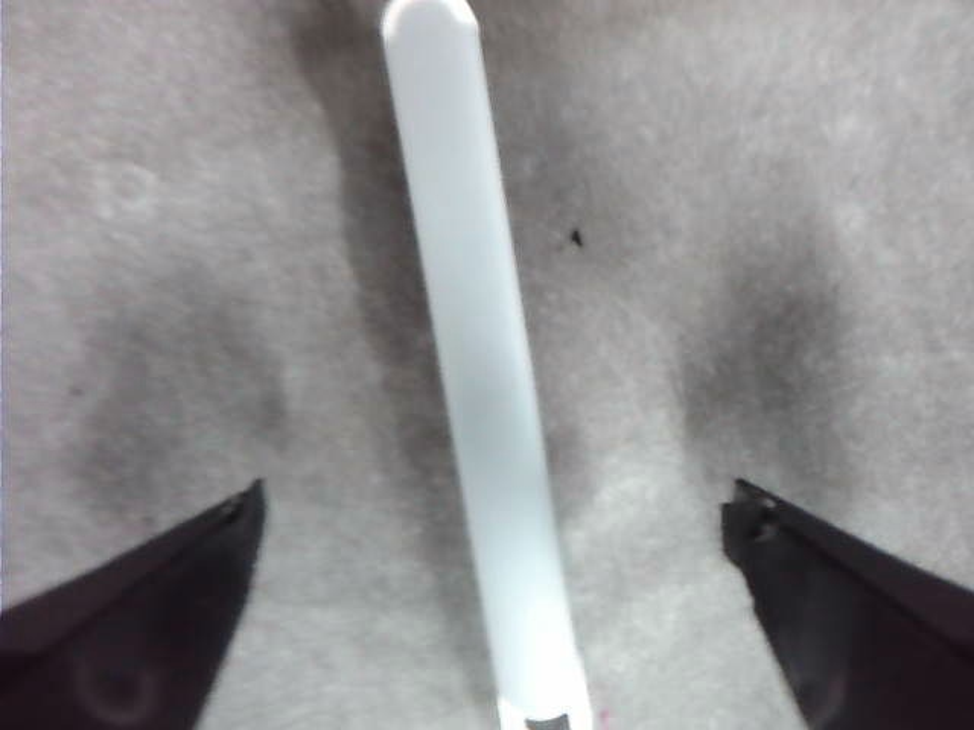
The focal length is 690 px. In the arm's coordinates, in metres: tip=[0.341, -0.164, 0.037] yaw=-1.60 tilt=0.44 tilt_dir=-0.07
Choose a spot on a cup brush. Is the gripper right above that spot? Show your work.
Cup brush: pixel (478, 426)
Where the gripper would land: (497, 495)
Gap right in the picture ≈ -0.003 m
Gap up in the picture ≈ 0.015 m
Picture right, in the arm's axes = (cos(yaw), sin(yaw)) = (cos(-1.60), sin(-1.60)) = (-0.029, -1.000)
Picture up, in the arm's axes = (-sin(yaw), cos(yaw)) = (1.000, -0.029)
Move = gap right × picture right + gap up × picture up = -0.003 × (-0.029, -1.000) + 0.015 × (1.000, -0.029) = (0.015, 0.003) m
New position = tip + move = (0.341, -0.164) + (0.015, 0.003) = (0.356, -0.161) m
Distance to move = √(0.015² + 0.003²) = 0.015 m
Lined up (within 0.02 m)? 0.015 < 0.02, so yes
